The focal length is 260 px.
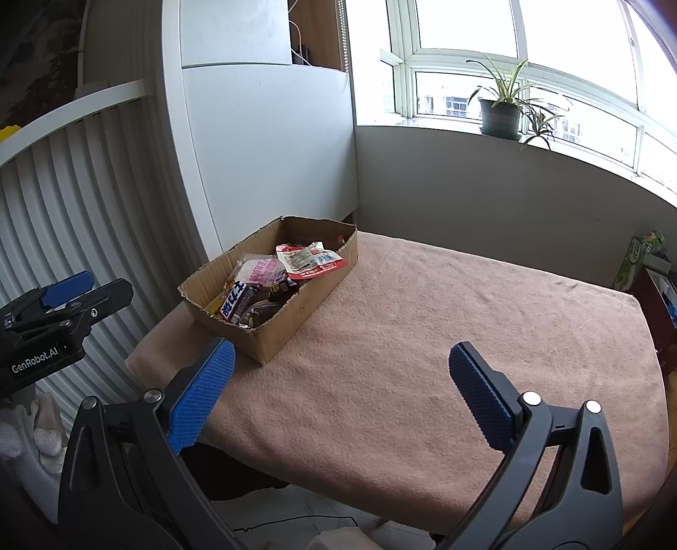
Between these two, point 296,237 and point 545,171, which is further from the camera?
point 545,171

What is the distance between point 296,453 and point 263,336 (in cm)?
12.5

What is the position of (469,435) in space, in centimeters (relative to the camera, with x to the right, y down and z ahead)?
(12.2, 16.0, 18.7)

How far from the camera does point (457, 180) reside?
2.466 feet

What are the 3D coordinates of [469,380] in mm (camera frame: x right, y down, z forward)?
(49, 43, 84)

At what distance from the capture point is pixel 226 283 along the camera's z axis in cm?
34.9

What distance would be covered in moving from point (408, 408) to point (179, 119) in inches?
19.77

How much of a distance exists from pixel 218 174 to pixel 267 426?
417 millimetres

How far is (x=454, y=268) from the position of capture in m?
0.41

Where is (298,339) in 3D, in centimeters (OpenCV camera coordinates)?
(-5.0, 9.0, 31.0)

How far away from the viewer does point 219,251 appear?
1.521 ft

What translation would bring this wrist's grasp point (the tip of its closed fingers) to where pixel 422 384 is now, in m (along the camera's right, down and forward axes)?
(0.085, 0.087, 0.116)

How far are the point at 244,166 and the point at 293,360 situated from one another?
1.278 ft

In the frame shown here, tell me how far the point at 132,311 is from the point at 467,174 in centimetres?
98.4

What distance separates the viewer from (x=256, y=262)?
1.252ft

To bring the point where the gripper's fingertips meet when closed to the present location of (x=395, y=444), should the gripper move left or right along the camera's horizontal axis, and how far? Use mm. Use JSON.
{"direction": "right", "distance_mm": 50}

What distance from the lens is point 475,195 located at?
2.449 feet

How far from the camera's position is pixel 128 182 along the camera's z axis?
14.05 inches

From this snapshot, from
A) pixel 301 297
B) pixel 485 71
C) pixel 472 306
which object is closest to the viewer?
pixel 301 297

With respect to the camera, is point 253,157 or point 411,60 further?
point 411,60

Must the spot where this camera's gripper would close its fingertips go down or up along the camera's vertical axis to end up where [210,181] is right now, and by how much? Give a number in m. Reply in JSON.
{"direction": "up", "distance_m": 0.190}

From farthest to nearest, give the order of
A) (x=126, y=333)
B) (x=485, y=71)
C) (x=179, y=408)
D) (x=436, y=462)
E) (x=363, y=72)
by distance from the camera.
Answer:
(x=485, y=71) → (x=363, y=72) → (x=126, y=333) → (x=436, y=462) → (x=179, y=408)

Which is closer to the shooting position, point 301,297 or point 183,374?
point 183,374

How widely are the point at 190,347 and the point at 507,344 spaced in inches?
16.36

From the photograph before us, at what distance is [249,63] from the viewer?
389 mm

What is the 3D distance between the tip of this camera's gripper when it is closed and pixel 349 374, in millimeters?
158

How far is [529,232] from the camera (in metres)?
0.70
